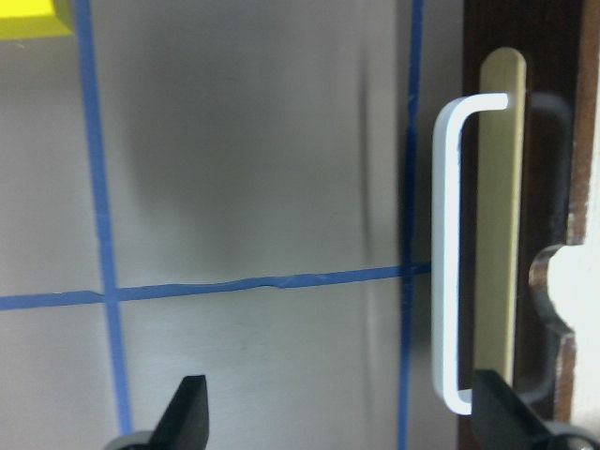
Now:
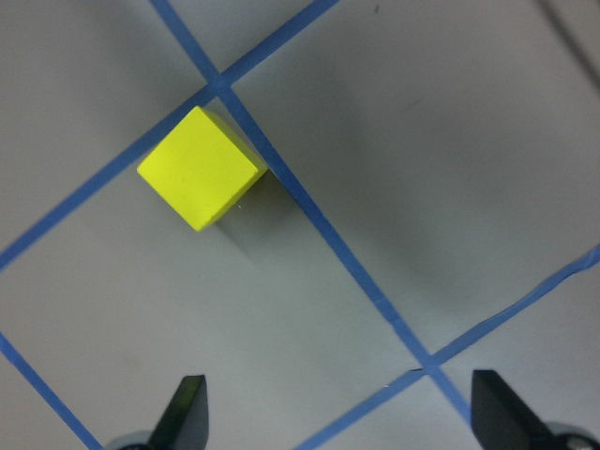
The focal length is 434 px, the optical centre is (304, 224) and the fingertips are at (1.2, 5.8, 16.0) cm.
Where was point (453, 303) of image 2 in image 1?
[165, 257]
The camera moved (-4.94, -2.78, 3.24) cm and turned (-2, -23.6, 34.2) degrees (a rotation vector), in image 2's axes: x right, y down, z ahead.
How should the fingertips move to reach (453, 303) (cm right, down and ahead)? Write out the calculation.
Match in image 1: (165, 257)
Lens distortion: small
Without the rotation = (165, 257) rotated by (2, 23.6, -34.2) degrees = (375, 260)
Disparity in x = 375 - 453 = -78 px
Pixels from centre = 375 - 304 = 71 px
Depth = (focal length * move right - pixels from centre * move ahead) / disparity = (434 * (-4.94) - 71 * 3.24) / (-78) = (-2143.96 - 230.04) / (-78) = -2374 / (-78) = 30.4 cm
Right of the camera = (x - centre x) * depth / focal length = (453 - 304) * 30.4 / 434 = 10.4 cm
Down from the camera = (y - centre y) * depth / focal length = (303 - 224) * 30.4 / 434 = 5.5 cm
From the fingertips = (right, down, depth) - fingertips = (10.4, 5.5, 30.4) - (1.2, 5.8, 16.0) = (9.2, -0.3, 14.4) cm
Between the fingers? no
